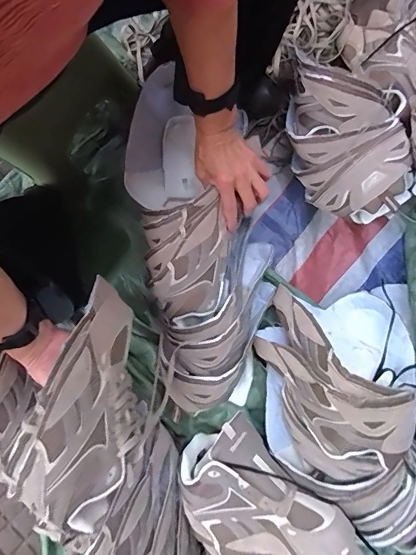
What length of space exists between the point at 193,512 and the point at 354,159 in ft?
1.851

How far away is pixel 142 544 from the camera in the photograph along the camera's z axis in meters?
0.621

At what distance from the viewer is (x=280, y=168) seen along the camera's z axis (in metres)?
0.745

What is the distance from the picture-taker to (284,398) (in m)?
0.659

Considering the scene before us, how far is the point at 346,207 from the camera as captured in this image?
617 mm

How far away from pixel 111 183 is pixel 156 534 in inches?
22.24

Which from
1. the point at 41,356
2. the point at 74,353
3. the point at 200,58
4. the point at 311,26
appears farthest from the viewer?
the point at 311,26

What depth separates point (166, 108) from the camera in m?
0.616

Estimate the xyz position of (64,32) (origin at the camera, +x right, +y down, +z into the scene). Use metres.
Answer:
(-0.105, -0.179, 0.268)

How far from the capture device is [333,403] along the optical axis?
52.1 cm

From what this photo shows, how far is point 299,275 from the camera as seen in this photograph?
74.5 cm

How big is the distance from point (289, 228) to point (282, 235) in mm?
20

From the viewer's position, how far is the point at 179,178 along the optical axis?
0.649 m

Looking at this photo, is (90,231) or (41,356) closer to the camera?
(41,356)

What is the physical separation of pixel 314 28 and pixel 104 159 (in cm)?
46.4

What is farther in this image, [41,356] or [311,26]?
[311,26]

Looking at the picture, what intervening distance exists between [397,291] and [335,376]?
281 millimetres

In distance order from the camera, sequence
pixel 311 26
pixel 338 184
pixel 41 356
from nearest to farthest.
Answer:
pixel 41 356 < pixel 338 184 < pixel 311 26

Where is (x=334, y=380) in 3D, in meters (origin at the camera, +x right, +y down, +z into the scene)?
(0.161, 0.127, 0.526)

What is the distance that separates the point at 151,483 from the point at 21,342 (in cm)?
30.4

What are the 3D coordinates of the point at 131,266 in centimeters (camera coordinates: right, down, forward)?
(-13.4, -2.2, 70.4)

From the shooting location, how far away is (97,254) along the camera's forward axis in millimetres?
709

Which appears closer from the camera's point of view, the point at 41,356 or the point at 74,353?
the point at 74,353
